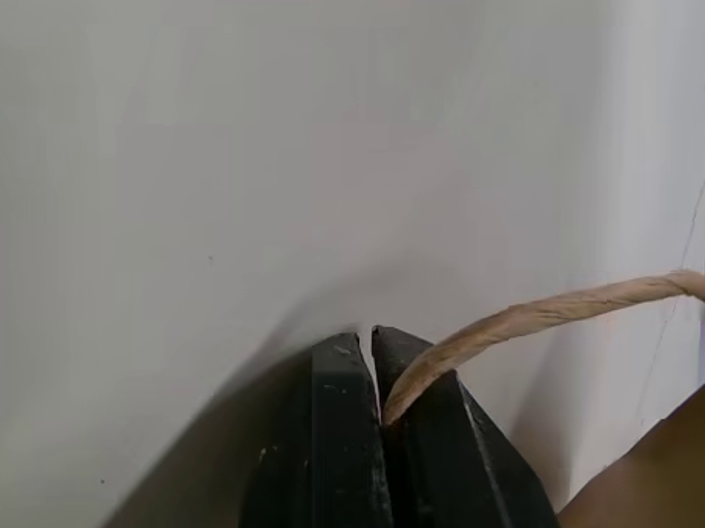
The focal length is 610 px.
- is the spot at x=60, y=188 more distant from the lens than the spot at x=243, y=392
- no
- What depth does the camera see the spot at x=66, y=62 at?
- approx. 2.4 inches
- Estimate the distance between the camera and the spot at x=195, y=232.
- approx. 3.0 inches
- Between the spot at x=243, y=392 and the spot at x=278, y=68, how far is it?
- approx. 1.8 inches
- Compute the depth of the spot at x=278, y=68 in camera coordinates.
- approx. 3.3 inches
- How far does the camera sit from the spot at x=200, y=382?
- approx. 3.1 inches
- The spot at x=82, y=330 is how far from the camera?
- approx. 2.6 inches
